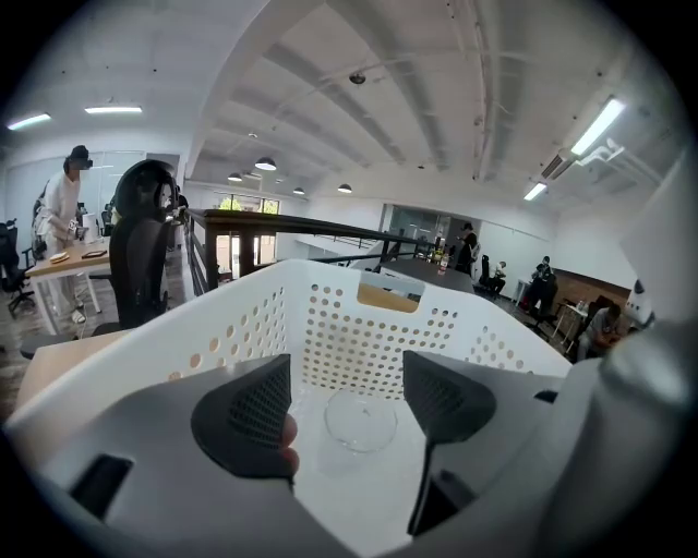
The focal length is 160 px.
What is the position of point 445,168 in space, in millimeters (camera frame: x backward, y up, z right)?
(-4538, 3662, 3359)

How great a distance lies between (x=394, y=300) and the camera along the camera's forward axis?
2.430 feet

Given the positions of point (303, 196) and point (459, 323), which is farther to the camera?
point (303, 196)

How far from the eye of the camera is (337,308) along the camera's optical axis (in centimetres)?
21.4

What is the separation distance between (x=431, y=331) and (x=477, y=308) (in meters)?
0.067

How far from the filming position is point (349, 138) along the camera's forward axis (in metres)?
4.275

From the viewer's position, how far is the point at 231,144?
3.825m

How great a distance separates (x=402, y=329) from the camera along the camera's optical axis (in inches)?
8.24

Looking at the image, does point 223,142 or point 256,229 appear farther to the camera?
point 223,142

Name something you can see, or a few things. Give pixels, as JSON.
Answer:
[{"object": "white basket", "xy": [360, 332]}, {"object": "clear cup", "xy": [360, 421]}]

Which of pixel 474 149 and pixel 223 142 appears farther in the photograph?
pixel 223 142

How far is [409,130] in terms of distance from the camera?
3.247m

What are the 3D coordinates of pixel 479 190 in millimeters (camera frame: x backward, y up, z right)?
(-4137, 2776, 4295)

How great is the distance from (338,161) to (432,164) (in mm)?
3633

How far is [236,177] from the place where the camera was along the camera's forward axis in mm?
4773

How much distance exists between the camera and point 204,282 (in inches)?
31.22

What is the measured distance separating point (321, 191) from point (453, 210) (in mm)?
5793

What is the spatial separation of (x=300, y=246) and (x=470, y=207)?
788.5 centimetres
